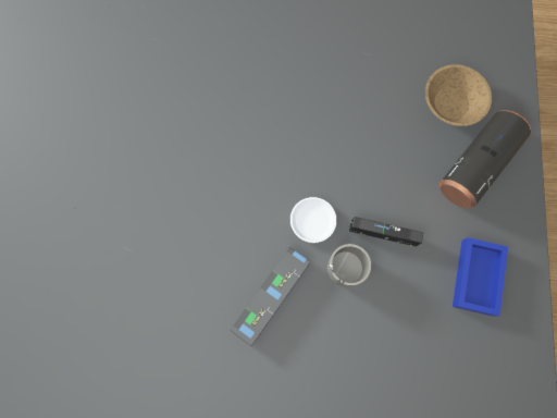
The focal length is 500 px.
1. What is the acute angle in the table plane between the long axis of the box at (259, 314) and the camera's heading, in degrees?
32
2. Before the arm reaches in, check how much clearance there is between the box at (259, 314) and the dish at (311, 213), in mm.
19
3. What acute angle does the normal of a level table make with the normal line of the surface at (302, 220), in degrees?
0
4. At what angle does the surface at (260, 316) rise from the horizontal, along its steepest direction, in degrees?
0
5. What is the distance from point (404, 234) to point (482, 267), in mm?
113
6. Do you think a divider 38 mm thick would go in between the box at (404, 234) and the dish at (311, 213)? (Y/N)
N
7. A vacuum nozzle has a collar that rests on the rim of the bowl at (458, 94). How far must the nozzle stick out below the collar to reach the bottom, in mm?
25
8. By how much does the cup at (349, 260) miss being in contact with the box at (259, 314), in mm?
22
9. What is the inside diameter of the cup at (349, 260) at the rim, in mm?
45
